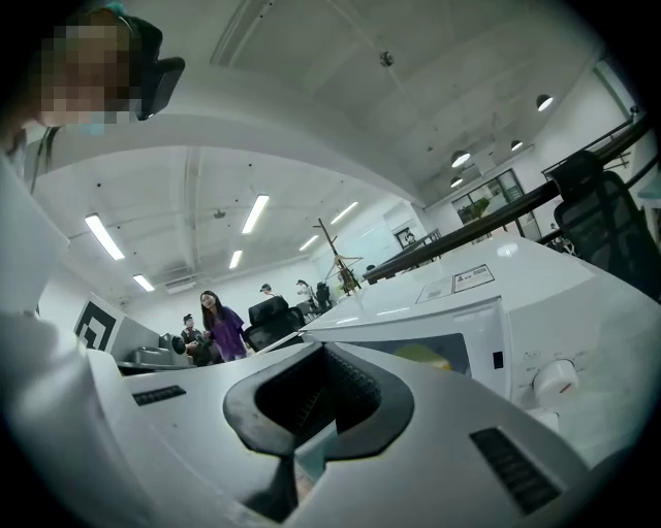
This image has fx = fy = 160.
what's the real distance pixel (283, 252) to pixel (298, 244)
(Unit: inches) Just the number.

23.6

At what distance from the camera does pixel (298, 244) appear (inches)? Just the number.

209.2

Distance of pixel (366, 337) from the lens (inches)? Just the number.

7.6

